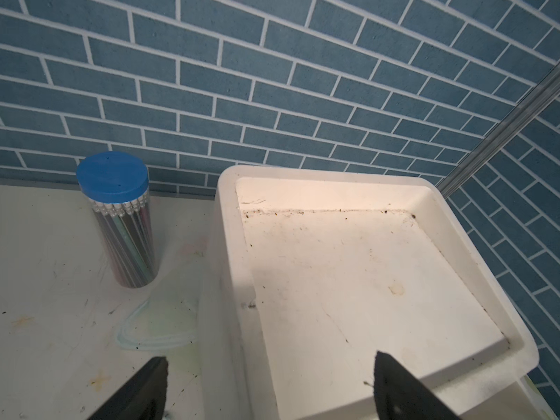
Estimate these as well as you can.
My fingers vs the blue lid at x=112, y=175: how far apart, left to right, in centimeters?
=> For the blue lid at x=112, y=175: 17.1 centimeters left.
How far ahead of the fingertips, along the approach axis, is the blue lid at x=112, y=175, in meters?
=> Around 0.190 meters to go.
